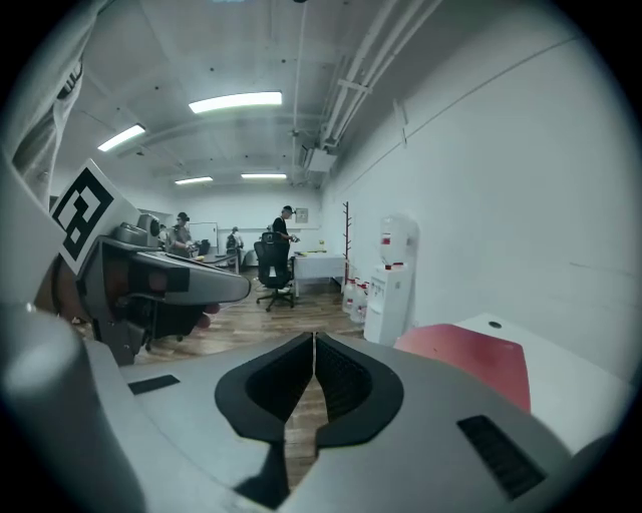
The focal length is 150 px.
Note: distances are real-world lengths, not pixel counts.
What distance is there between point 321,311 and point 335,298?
564mm

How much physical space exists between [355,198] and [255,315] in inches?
95.72

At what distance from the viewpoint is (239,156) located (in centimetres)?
313.8

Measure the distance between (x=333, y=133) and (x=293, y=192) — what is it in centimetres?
296.0

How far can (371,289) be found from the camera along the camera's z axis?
1.446 metres

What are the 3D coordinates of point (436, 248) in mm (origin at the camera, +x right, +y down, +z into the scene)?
(904, -46, 1004)

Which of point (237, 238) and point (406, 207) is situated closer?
point (406, 207)

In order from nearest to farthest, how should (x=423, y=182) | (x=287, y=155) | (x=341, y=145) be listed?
1. (x=423, y=182)
2. (x=341, y=145)
3. (x=287, y=155)

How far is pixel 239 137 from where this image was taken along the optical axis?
246.1 cm

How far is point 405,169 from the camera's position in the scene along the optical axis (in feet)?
4.185

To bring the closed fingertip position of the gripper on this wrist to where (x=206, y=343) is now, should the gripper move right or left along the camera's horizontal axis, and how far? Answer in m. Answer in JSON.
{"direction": "left", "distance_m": 1.216}

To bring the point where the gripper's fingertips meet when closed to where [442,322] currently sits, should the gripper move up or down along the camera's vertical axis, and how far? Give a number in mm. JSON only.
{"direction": "down", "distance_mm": 451}

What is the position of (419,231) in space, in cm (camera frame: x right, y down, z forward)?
(87.2, -20.1, 117.9)

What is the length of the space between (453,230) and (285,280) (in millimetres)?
2047

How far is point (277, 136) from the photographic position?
2618 millimetres

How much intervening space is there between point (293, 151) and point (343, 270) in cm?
259.7

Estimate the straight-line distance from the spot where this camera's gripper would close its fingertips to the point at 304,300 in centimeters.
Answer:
256.5

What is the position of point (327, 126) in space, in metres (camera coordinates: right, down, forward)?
(0.112, -1.917, 1.863)

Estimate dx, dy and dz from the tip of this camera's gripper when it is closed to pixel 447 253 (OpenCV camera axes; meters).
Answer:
(0.930, -0.059, 0.798)

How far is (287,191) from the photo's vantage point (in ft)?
15.467

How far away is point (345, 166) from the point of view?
285.0 centimetres

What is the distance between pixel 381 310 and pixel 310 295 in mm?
1735

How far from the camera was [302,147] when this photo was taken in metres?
2.662

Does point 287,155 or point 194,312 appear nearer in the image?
point 194,312

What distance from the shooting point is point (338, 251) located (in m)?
3.428

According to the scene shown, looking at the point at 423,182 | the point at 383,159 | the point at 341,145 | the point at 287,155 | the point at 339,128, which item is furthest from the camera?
the point at 287,155

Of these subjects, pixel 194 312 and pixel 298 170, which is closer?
pixel 194 312
